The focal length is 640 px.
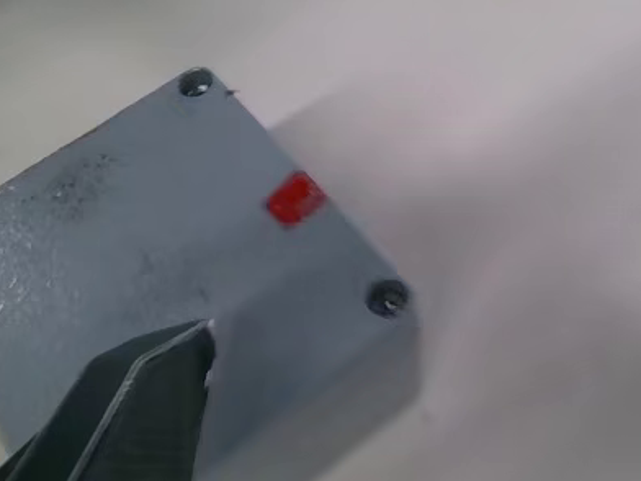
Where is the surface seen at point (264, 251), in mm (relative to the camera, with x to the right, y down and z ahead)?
(-10, 2, 123)

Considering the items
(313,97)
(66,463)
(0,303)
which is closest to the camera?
(66,463)

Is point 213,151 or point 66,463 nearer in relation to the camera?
point 66,463

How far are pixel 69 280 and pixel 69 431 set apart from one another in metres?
0.063

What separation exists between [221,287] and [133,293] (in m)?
0.017

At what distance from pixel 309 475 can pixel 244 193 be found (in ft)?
0.208

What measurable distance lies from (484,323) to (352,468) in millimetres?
46

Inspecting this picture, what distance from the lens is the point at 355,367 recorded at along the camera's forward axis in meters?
0.112

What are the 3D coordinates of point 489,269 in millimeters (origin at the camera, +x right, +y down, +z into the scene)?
(43, 7, 158)

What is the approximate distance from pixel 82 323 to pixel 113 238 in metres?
0.018

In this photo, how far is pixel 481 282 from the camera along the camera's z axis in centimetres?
15.6

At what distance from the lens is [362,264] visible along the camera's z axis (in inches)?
4.66

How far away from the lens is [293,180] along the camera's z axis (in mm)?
130

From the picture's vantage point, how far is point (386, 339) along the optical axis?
11.2 cm

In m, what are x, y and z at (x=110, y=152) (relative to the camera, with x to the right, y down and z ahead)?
(-0.043, -0.018, 0.142)

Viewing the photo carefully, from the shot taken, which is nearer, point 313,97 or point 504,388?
point 504,388

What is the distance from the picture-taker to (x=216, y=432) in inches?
4.18

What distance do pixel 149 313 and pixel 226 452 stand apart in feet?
0.100

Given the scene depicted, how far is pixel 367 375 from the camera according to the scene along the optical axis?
12.0cm

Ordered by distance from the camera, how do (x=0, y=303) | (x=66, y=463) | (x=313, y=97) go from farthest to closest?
(x=313, y=97) > (x=0, y=303) > (x=66, y=463)

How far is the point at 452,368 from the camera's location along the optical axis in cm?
14.7

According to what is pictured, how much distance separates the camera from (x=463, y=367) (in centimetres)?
14.6
